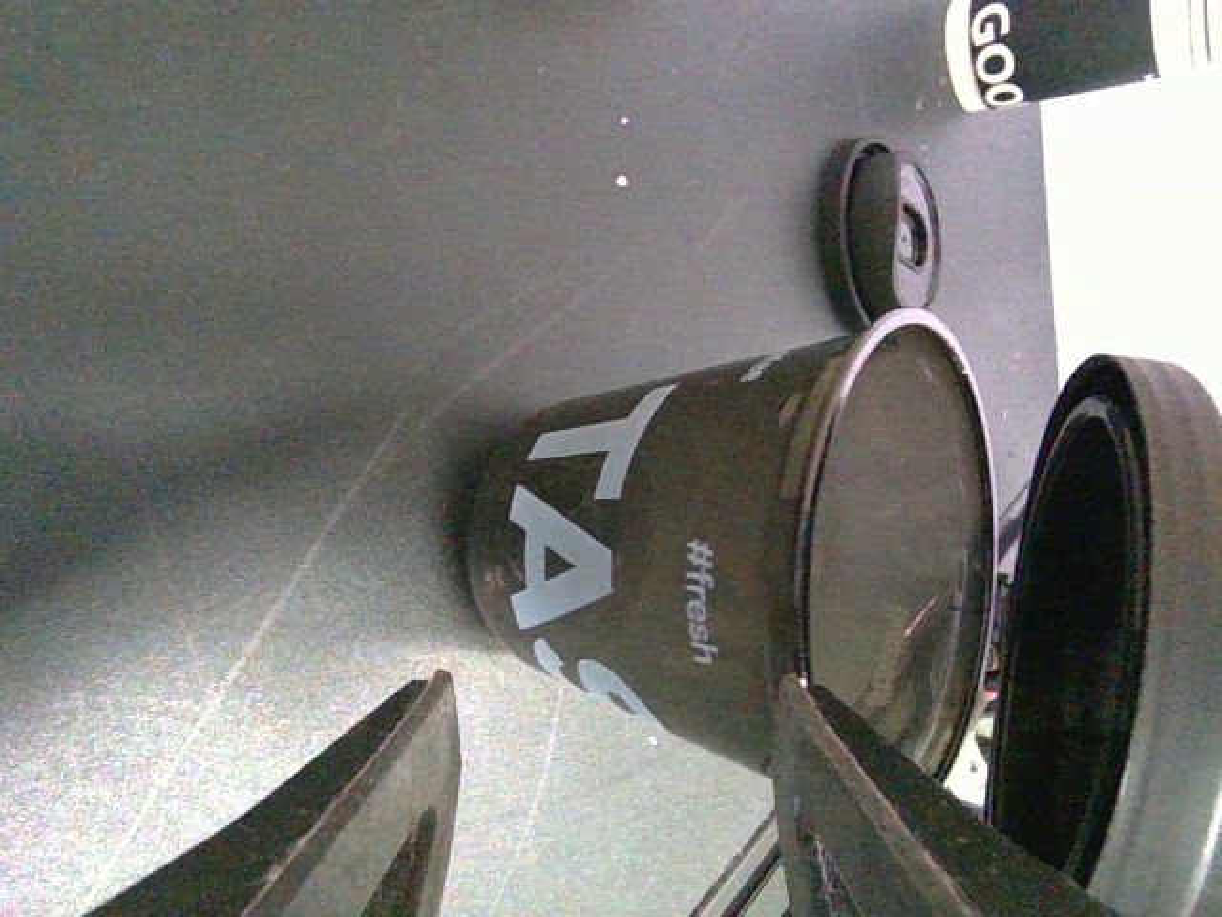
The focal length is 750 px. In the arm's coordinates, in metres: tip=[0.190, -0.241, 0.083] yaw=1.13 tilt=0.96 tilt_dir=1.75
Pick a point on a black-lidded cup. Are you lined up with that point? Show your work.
Black-lidded cup: at (690, 539)
Going straight down, the gripper lands at: (325, 643)
Gap right in the image ~ 0.021 m
Gap up in the image ~ 0.022 m
Image right, in the arm's axes = (cos(yaw), sin(yaw)) = (cos(1.13), sin(1.13)) = (0.427, 0.904)
Image up, in the arm's axes = (-sin(yaw), cos(yaw)) = (-0.904, 0.427)
Move = gap right * image right + gap up * image up = 0.021 * (0.427, 0.904) + 0.022 * (-0.904, 0.427) = (-0.011, 0.028) m
Goal = tip + move = (0.190, -0.241) + (-0.011, 0.028) = (0.179, -0.213) m
Distance to move = sqrt((-0.011)**2 + 0.028**2) = 0.030 m
Lined up (within 0.02 m)? 0.030 >= 0.02, so no
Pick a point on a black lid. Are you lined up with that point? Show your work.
Black lid: at (1096, 583)
Going straight down, the gripper lands at: (325, 643)
Gap right in the image ~ 0.068 m
Gap up in the image ~ 0.015 m
Image right, in the arm's axes = (cos(yaw), sin(yaw)) = (cos(1.13), sin(1.13)) = (0.427, 0.904)
Image up, in the arm's axes = (-sin(yaw), cos(yaw)) = (-0.904, 0.427)
Move = gap right * image right + gap up * image up = 0.068 * (0.427, 0.904) + 0.015 * (-0.904, 0.427) = (0.015, 0.068) m
Goal = tip + move = (0.190, -0.241) + (0.015, 0.068) = (0.205, -0.173) m
Distance to move = sqrt(0.015**2 + 0.068**2) = 0.070 m
Lined up (within 0.02 m)? 0.070 >= 0.02, so no
